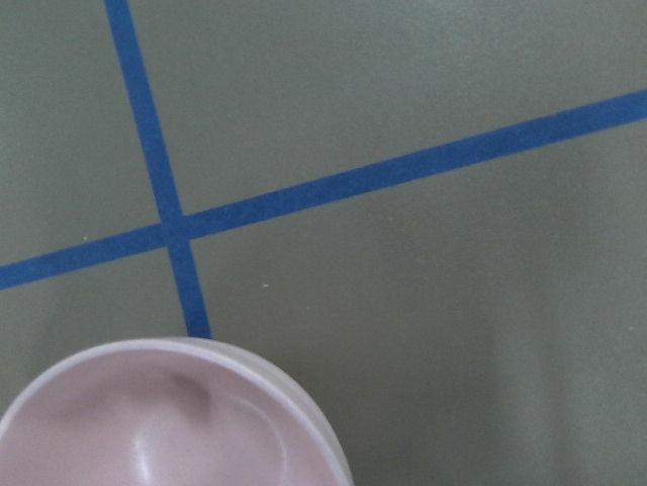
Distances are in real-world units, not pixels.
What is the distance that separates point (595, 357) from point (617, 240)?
4.2cm

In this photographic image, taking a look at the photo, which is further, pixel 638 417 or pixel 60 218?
pixel 60 218

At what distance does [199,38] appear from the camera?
0.601ft

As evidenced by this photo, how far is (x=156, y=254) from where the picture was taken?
0.619ft

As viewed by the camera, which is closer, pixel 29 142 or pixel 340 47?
pixel 340 47

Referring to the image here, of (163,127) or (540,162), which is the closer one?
(540,162)

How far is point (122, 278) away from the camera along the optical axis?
19.1 cm

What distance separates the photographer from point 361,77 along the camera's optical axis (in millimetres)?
174

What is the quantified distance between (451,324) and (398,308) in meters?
0.020

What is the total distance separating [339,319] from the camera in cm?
17.7

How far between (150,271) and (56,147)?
66 millimetres

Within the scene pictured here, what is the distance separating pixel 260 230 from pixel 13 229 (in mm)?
109

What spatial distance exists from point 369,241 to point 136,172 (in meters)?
0.098

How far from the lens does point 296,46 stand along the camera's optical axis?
17.7 centimetres

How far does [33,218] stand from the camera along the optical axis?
7.74 inches

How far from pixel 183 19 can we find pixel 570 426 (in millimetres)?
211

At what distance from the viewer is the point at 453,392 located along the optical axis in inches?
6.77

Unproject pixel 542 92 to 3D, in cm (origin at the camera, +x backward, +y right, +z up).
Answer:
(-16.5, 7.7, 5.3)

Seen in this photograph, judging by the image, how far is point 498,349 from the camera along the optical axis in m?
0.169

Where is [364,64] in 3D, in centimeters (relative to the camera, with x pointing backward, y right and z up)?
(-17.4, 1.5, 6.6)

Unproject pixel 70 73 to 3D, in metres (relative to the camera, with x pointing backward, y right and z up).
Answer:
(-0.192, -0.105, 0.069)
